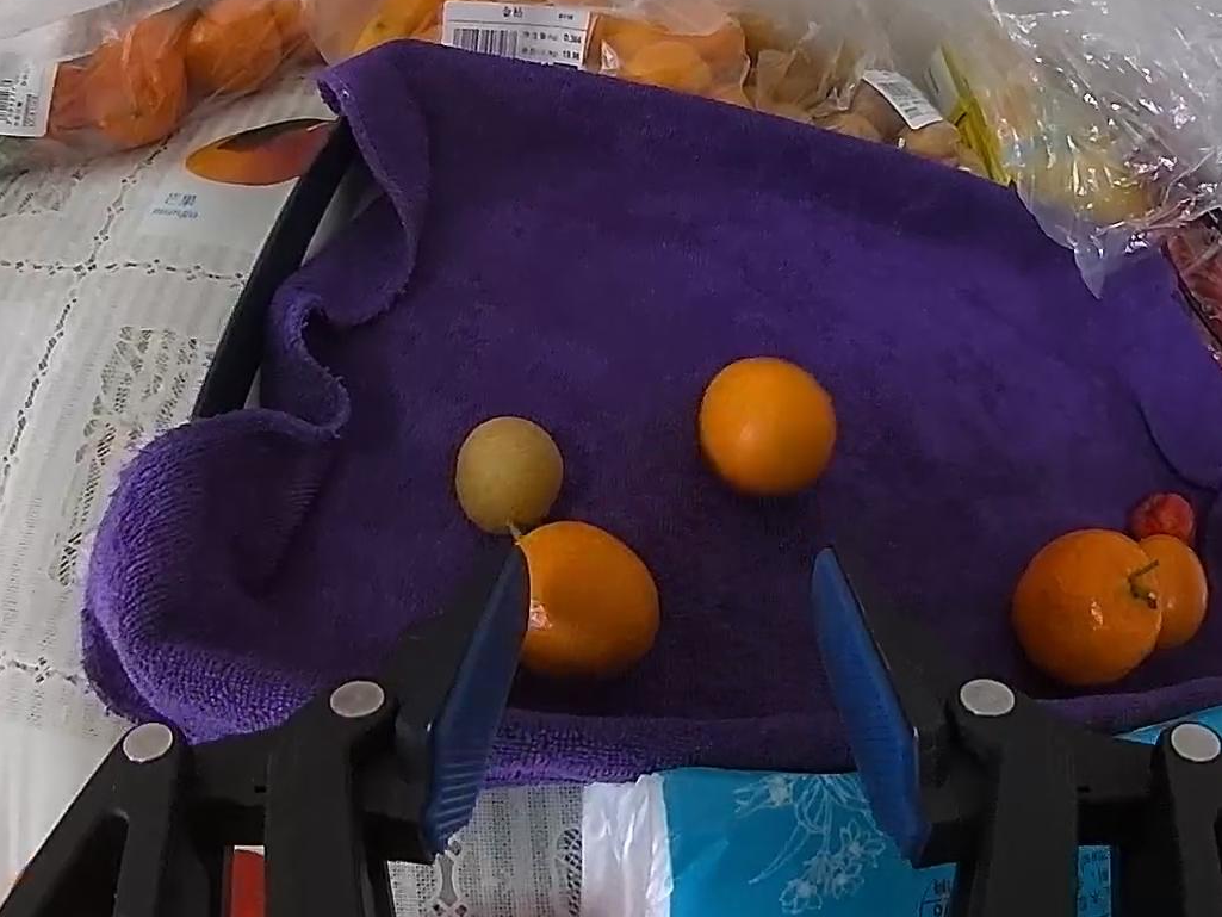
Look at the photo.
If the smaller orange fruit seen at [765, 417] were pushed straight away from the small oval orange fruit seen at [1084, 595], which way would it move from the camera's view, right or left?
left
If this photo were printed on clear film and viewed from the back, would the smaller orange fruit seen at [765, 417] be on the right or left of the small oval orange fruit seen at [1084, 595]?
right
